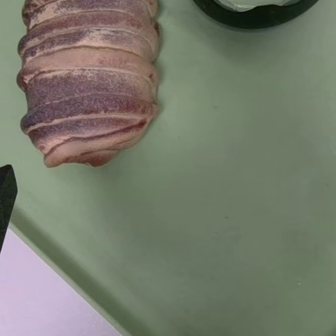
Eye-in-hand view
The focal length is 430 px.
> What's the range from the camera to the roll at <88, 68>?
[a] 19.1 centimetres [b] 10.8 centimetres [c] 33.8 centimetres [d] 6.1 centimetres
[a]
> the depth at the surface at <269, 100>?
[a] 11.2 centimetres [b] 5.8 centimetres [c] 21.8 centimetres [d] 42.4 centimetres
[c]
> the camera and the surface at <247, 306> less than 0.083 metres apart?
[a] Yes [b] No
[b]
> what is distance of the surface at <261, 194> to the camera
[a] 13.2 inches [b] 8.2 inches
[b]
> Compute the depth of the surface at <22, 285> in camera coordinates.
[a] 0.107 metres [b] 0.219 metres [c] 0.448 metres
[b]
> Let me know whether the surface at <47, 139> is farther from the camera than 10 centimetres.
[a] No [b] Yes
[b]
